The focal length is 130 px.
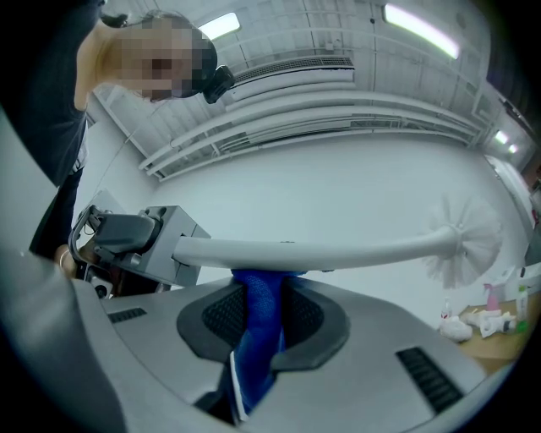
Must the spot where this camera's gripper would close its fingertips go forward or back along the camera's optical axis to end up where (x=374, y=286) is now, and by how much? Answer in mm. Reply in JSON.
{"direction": "forward", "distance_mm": 425}

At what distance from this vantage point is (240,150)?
4.780 feet

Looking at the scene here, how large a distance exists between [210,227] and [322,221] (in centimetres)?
92.0

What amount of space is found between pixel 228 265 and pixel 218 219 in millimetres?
1088

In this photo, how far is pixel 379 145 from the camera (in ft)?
3.519

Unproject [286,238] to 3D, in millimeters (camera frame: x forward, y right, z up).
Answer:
(843, 122, -169)

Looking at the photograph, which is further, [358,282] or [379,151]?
[379,151]

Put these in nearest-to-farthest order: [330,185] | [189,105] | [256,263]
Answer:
[256,263] → [330,185] → [189,105]

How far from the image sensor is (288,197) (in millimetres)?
1019

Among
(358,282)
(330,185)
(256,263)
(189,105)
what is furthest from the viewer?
(189,105)

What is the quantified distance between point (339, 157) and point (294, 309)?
1.386 metres

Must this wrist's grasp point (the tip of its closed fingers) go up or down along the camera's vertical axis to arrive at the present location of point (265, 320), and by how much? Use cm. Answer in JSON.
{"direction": "down", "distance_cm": 3.1}

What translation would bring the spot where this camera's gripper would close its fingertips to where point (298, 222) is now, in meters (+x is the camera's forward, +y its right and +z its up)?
(0.773, 0.217, -0.017)

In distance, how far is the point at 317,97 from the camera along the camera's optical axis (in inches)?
36.20

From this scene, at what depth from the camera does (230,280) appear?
0.093 meters

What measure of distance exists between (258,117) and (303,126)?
51.6 cm

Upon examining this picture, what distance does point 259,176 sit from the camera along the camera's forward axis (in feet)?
4.082

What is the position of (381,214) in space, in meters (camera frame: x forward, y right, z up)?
(0.732, 0.801, -0.010)

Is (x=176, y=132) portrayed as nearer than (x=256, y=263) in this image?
No

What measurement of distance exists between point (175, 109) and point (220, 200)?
151.6cm

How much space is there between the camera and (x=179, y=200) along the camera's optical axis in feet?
4.777

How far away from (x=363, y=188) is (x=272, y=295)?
112.7 cm

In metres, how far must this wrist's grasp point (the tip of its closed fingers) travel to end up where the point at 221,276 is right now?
0.883

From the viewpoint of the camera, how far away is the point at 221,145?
4.903 ft

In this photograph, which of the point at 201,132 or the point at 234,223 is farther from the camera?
the point at 201,132

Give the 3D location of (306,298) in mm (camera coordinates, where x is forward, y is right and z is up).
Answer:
(68, 23, -52)

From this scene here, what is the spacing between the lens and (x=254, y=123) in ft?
3.924
